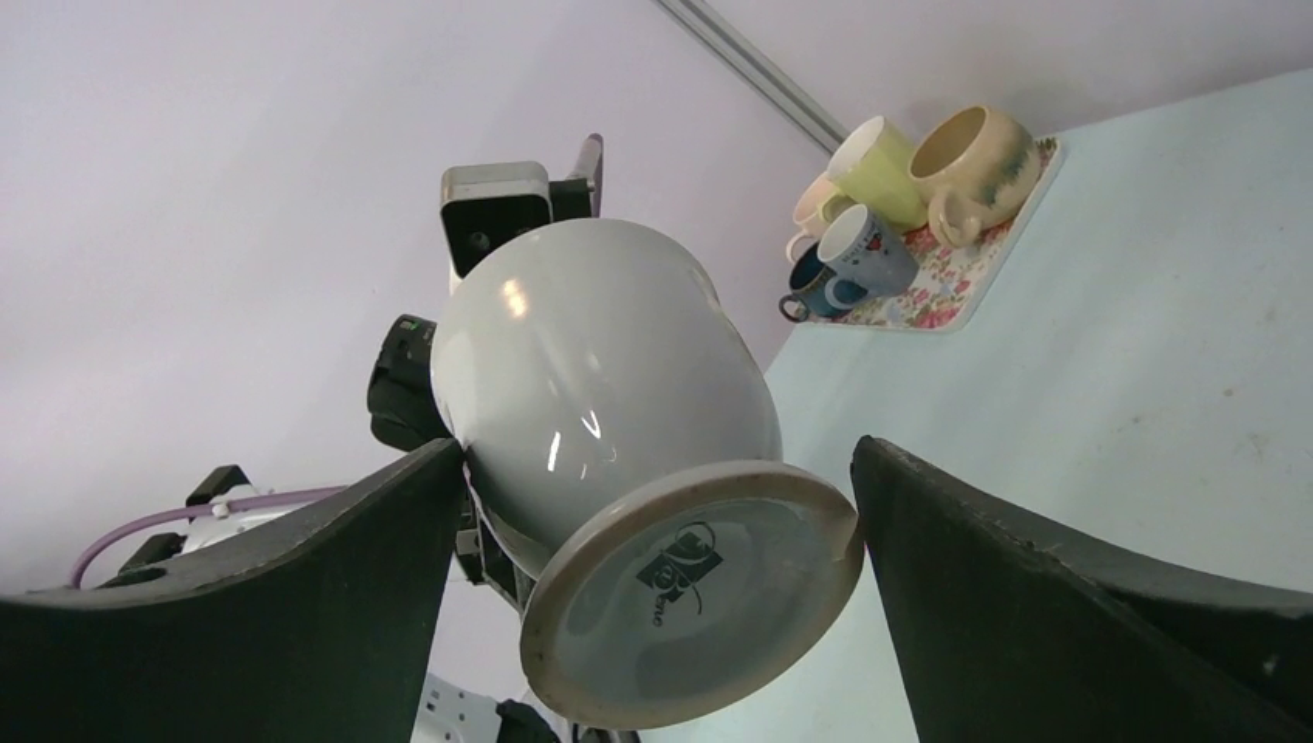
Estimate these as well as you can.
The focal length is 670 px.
(1) Adding atmospheric haze in post, where far objects fade toward gray, which of the tan cup near (822, 202) or the black logo would fade more toward gray?
Solution: the tan cup
(2) If they were matching objects, which would take up more pixels in this wrist-camera shot, the blue cup near (822, 294) or the black logo?
Solution: the black logo
(3) If a curtain were drawn across the photo starting from the right edge, would the tray near (932, 308) be hidden before the centre is?
Solution: yes
(4) To bring the black logo into the middle of the view after focusing on the mug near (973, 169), should I tell the operator to pan right or left?
Solution: left
(5) As a diptych made by cutting this image in two, which panel omits the mug, left or right?
Solution: left
